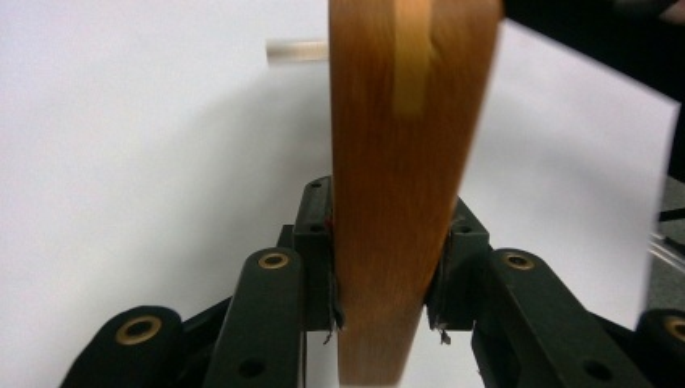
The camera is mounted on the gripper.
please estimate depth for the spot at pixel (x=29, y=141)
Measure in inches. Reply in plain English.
The spot at pixel (x=29, y=141) appears at a camera distance of 7.7 in.

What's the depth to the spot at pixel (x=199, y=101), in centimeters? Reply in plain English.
The distance from the camera to the spot at pixel (x=199, y=101) is 23.5 cm.

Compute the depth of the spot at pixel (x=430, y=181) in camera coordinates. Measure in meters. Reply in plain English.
Along the camera's viewing axis, the spot at pixel (x=430, y=181) is 0.064 m out.

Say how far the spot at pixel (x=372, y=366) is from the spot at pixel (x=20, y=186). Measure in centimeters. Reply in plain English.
The direct distance between the spot at pixel (x=372, y=366) and the spot at pixel (x=20, y=186) works out to 19.9 cm.

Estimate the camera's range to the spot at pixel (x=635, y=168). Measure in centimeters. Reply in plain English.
In this image, the depth of the spot at pixel (x=635, y=168) is roughly 26.5 cm.

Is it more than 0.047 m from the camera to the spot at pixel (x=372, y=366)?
yep

